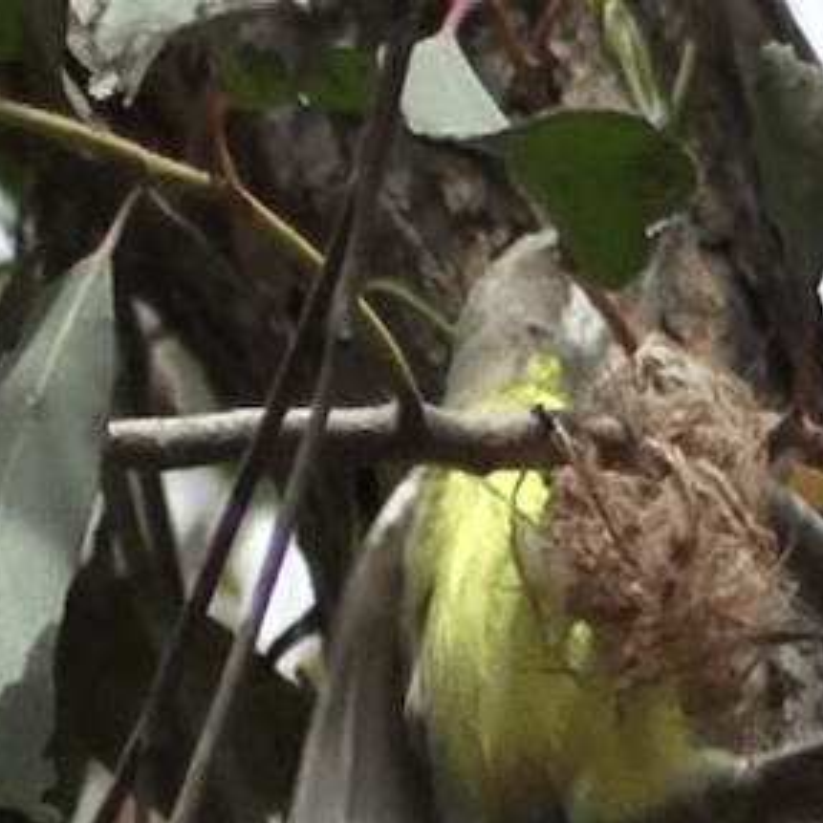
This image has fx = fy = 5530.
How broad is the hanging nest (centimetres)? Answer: 2.4 cm
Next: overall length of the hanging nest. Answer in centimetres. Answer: 4.2 cm
